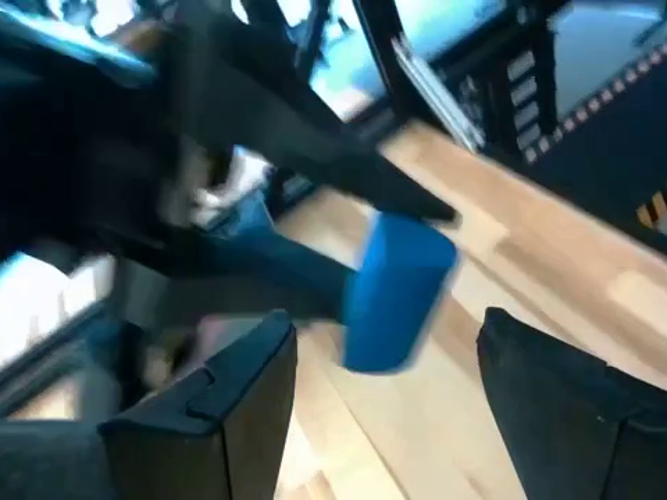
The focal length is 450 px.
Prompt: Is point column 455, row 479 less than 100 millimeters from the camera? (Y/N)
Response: N.

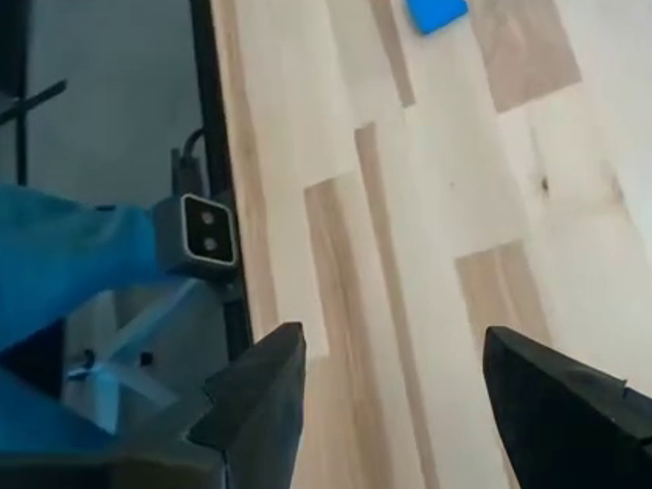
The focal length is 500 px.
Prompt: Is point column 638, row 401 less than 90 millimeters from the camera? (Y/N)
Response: Y.

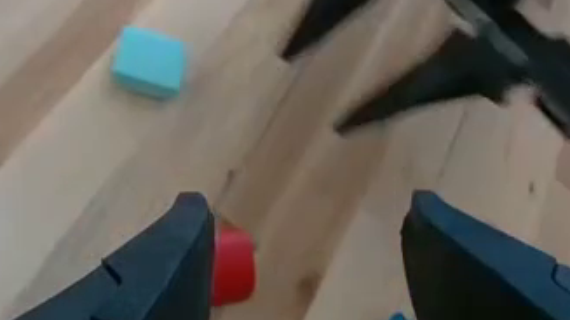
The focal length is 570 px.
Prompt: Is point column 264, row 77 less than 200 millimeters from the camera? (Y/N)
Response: N.

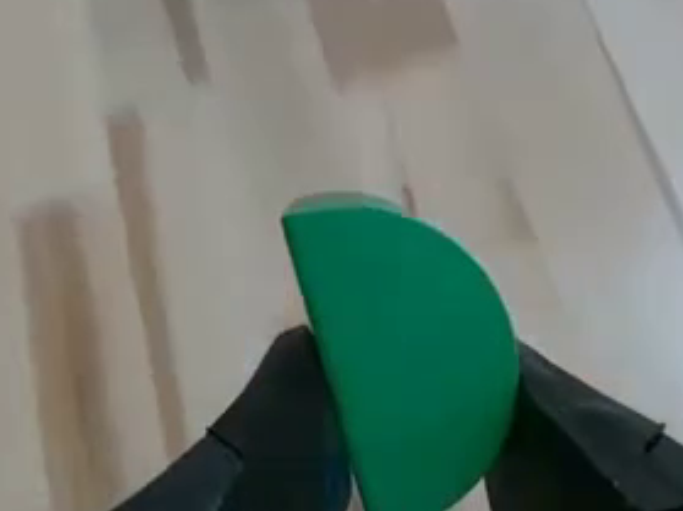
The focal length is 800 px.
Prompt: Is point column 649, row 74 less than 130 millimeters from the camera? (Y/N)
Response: N.

